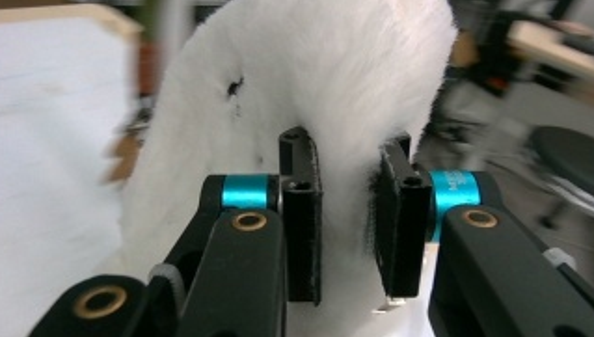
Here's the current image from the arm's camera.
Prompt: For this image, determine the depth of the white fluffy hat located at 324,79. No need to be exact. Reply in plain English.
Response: It's 108 mm away.

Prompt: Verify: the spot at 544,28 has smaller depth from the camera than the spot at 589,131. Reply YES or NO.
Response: YES

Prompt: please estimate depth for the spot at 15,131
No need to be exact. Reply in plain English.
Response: Somewhere near 358 mm.

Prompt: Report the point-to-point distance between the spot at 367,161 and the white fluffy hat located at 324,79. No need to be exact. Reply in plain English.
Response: About 24 mm apart.

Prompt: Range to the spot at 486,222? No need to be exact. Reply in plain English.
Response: Close to 76 mm.

